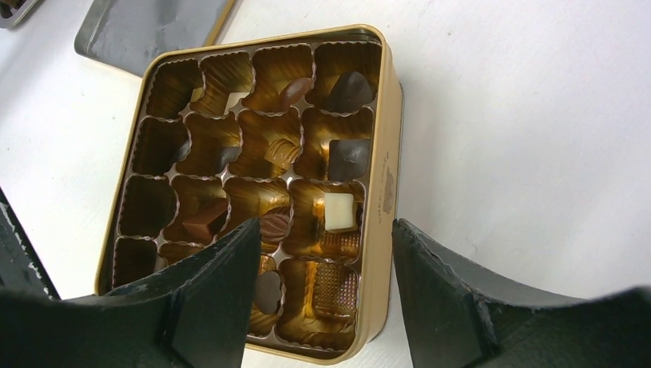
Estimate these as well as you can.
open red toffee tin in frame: nope
